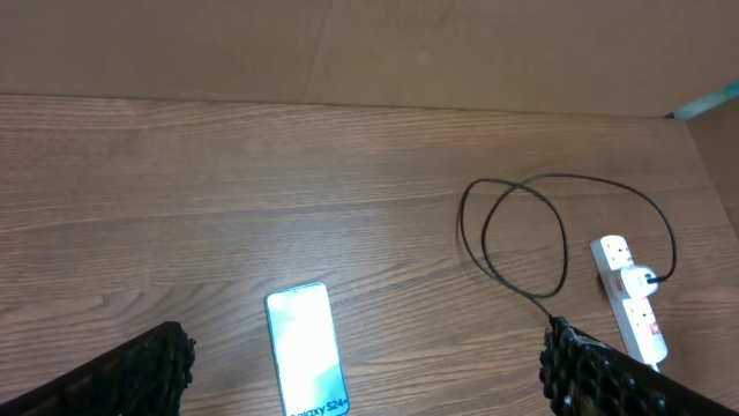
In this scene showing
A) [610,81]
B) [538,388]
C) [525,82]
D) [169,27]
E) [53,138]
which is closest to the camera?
[169,27]

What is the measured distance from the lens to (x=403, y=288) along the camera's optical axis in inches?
20.68

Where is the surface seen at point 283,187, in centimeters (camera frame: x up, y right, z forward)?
(2.9, -12.0, 51.9)

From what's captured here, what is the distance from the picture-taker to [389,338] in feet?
1.631

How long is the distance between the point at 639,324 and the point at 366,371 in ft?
1.502

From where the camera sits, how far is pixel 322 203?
0.529 metres

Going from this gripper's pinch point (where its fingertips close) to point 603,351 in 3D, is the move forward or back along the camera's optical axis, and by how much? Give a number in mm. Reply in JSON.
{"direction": "back", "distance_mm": 20}

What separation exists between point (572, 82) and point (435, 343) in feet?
1.633

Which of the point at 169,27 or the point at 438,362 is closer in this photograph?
the point at 169,27

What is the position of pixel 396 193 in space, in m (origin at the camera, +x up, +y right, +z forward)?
(0.023, 0.039, 0.571)

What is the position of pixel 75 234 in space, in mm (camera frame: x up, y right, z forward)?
(-29, -337, 425)

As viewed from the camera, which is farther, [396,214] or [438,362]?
[396,214]

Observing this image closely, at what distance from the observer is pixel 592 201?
695 millimetres

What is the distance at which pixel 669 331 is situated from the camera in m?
0.651

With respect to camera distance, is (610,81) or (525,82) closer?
(525,82)

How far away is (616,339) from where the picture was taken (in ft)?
2.002

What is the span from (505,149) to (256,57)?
0.439m

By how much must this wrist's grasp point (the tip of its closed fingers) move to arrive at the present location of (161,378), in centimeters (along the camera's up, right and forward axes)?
(-0.5, -4.7, -1.1)

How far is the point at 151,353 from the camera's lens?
8.1 cm

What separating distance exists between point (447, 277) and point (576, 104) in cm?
44.9

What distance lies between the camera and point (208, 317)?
43.9 centimetres

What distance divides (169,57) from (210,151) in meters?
0.123

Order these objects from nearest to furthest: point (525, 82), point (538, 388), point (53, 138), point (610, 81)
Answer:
point (53, 138) < point (538, 388) < point (525, 82) < point (610, 81)

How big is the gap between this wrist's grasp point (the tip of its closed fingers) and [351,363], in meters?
0.410

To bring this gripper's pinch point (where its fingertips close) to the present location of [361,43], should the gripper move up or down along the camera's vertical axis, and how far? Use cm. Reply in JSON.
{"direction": "up", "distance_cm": 24.4}

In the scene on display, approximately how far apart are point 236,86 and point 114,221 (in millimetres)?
228

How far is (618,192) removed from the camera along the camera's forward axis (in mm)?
724
